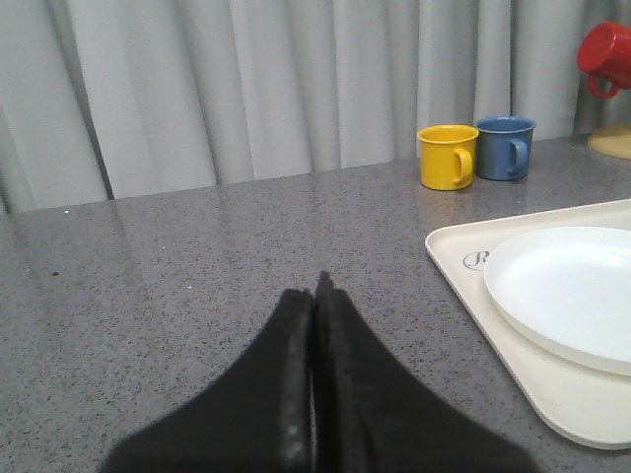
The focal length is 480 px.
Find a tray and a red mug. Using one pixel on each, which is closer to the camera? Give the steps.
Tray: at (584, 401), depth: about 30.5 cm
Red mug: at (605, 48), depth: about 62.5 cm
Comparison: 30.5 < 62.5
Closer: tray
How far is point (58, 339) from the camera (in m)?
0.421
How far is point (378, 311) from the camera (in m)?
0.411
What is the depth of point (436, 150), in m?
0.611
